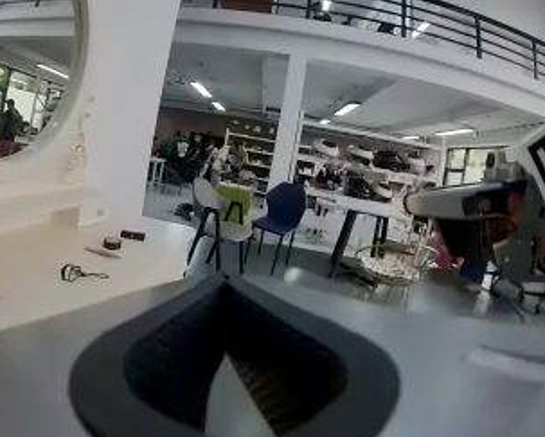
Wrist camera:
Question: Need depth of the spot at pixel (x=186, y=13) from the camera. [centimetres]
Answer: 263.5

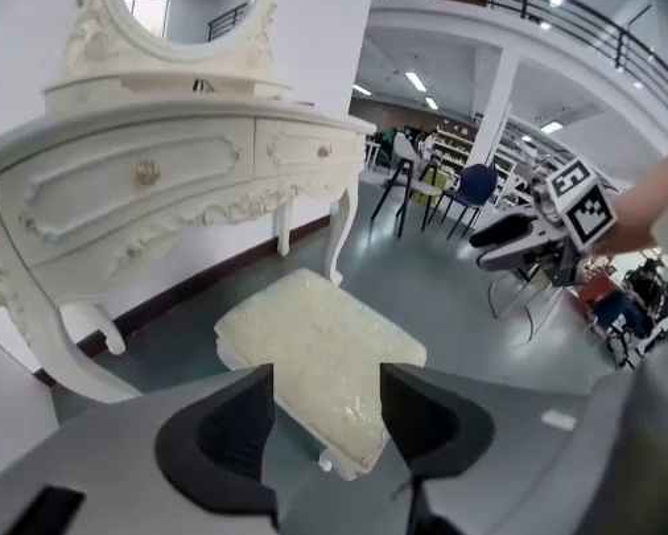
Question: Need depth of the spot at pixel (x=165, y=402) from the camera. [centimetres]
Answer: 4.1

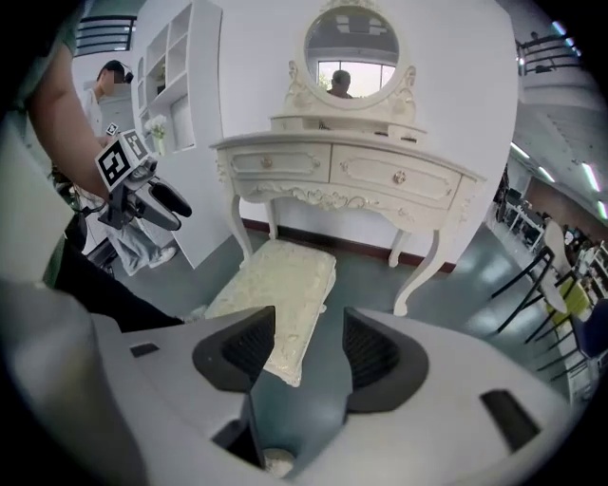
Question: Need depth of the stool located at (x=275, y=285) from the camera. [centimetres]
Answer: 42.8

